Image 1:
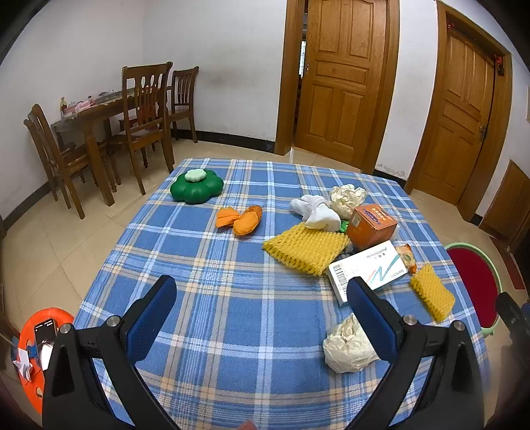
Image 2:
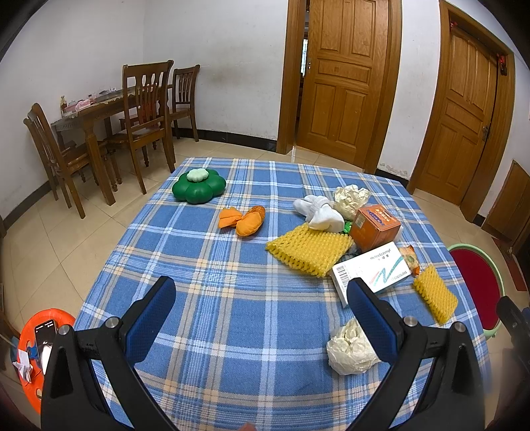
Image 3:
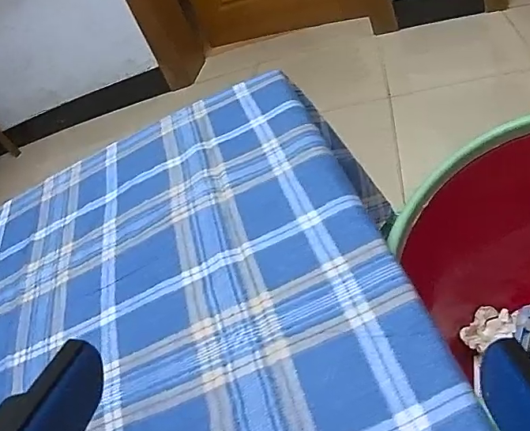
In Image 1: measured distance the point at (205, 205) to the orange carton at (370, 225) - 25.1 centimetres
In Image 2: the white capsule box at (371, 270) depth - 20.2 centimetres
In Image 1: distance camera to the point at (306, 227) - 27.9 centimetres
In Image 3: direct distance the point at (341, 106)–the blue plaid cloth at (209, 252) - 122.1 centimetres
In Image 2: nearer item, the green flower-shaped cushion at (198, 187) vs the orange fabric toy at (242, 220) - the orange fabric toy
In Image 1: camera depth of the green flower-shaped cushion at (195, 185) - 32.9 centimetres
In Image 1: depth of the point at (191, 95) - 183.3 centimetres
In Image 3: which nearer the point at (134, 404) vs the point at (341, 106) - the point at (134, 404)
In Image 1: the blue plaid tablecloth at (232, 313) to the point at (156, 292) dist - 12.6 centimetres
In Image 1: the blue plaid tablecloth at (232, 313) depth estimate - 19.1 centimetres
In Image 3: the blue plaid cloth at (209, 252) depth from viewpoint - 32.7 centimetres
